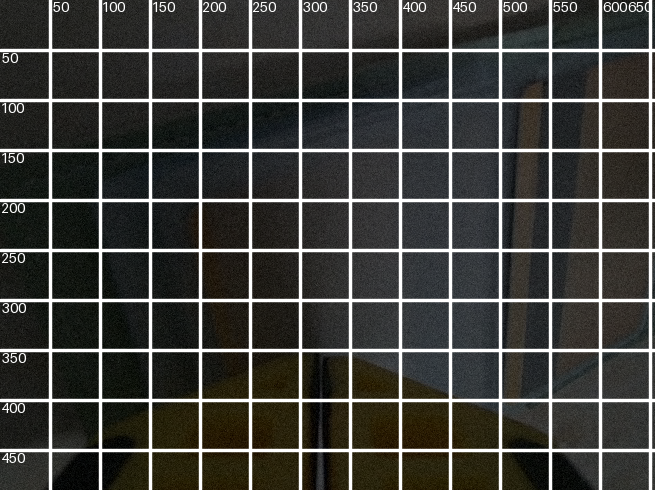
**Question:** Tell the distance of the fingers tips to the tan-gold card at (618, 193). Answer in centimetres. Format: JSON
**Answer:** {"answer_cm": 8.9}

